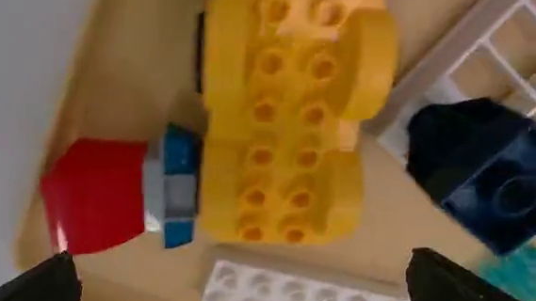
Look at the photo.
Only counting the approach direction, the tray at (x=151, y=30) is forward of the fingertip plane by 2.6 inches.
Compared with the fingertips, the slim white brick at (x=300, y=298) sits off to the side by 1.1 inches to the right.
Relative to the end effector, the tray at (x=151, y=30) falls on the left.
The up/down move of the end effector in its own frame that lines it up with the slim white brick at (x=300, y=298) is 2.9 inches down.
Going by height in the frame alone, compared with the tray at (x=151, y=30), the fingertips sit lower.
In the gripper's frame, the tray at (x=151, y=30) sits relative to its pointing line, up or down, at 1.9 inches up.
